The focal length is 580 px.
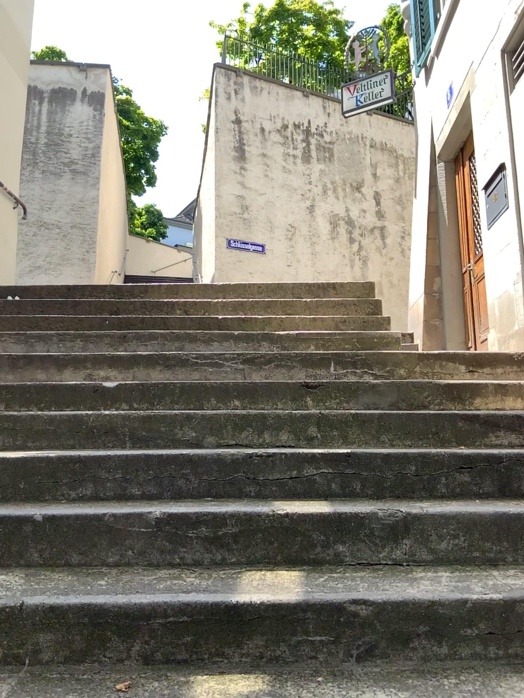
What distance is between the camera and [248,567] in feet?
5.60

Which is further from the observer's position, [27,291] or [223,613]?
[27,291]

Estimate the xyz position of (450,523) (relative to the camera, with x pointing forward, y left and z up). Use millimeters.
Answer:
(1848, -594, -561)

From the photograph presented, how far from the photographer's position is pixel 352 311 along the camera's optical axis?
3.80 m

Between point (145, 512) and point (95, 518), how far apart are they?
153 mm

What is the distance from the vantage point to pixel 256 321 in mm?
3580

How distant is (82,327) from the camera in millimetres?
3537

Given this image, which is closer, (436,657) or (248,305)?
(436,657)

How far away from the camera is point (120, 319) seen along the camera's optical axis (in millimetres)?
3680

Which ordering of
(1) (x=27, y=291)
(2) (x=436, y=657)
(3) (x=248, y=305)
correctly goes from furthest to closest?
(1) (x=27, y=291), (3) (x=248, y=305), (2) (x=436, y=657)

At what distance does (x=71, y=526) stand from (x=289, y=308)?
2309mm

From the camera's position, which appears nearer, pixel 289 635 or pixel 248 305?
pixel 289 635

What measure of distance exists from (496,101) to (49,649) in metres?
4.64

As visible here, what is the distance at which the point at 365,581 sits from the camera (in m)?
1.58

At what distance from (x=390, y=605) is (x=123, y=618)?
0.68 m

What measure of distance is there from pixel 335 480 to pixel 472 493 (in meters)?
0.48

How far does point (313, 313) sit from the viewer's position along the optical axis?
12.2ft

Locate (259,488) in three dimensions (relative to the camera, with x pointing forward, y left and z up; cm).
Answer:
(208, 1, -50)

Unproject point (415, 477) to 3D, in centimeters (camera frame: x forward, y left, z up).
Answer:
(212, -55, -47)

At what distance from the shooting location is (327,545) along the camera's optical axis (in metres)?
1.77

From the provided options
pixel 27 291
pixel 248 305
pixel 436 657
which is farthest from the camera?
pixel 27 291

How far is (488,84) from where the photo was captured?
4637 mm

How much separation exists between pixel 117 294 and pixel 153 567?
2.78 metres
